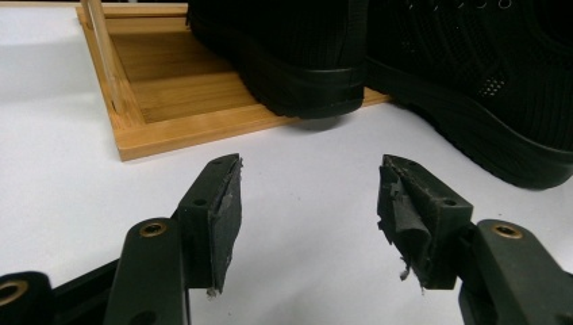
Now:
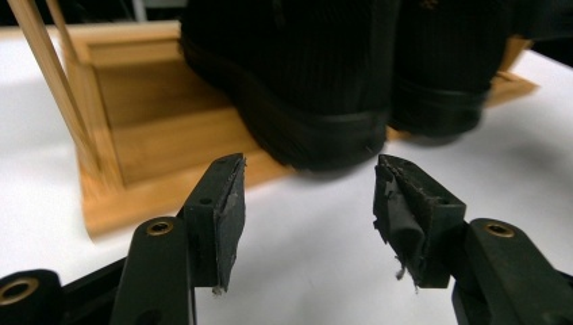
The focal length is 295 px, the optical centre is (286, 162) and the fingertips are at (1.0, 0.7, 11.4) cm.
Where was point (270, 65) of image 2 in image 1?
[268, 29]
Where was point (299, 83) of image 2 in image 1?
[291, 42]
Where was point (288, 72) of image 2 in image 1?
[282, 33]
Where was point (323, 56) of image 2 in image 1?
[311, 19]
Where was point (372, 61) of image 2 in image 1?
[349, 24]
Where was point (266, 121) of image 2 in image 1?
[264, 76]
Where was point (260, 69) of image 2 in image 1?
[259, 33]
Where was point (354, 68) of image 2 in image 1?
[335, 29]
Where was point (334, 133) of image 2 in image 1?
[319, 84]
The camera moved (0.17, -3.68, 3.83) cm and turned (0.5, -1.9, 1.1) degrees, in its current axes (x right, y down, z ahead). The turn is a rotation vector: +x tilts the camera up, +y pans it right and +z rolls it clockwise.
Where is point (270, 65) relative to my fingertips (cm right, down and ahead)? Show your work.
In image 1: (268, 29)
Lens distortion: small
With the camera's turn undone = (268, 29) rotated by (-0.5, 1.9, -1.1) degrees = (275, 33)
Shift in y = 33 - 65 = -32 px
Pixels from centre = 33 - 162 = -129 px
Depth = (focal length * move down - pixels from centre * move ahead) / shift = (295 * (-3.68) - (-129) * 3.83) / (-32) = (-1085.6 - (-494.07)) / (-32) = -591.53 / (-32) = 18.5 cm
Right of the camera = (x - centre x) * depth / focal length = (270 - 286) * 18.5 / 295 = -1.0 cm
Down from the camera = (y - centre y) * depth / focal length = (65 - 162) * 18.5 / 295 = -6.1 cm
Offset = (right, down, depth) - fingertips = (-1.0, -6.1, 18.5) - (1.0, 0.7, 11.4) = (-2.0, -6.8, 7.1) cm
Between the fingers? no
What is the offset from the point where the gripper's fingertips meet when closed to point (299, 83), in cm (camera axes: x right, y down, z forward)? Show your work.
In image 1: (291, 42)
Lens distortion: small
With the camera's turn undone = (291, 42) rotated by (-0.5, 1.9, -1.1) degrees = (298, 45)
Shift in y = 45 - 83 = -38 px
Pixels from centre = 45 - 162 = -117 px
Depth = (focal length * move down - pixels from centre * move ahead) / shift = (295 * (-3.68) - (-117) * 3.83) / (-38) = (-1085.6 - (-448.11)) / (-38) = -637.49 / (-38) = 16.8 cm
Right of the camera = (x - centre x) * depth / focal length = (299 - 286) * 16.8 / 295 = 0.7 cm
Down from the camera = (y - centre y) * depth / focal length = (83 - 162) * 16.8 / 295 = -4.5 cm
Offset = (right, down, depth) - fingertips = (0.7, -4.5, 16.8) - (1.0, 0.7, 11.4) = (-0.3, -5.2, 5.4) cm
Between the fingers? no
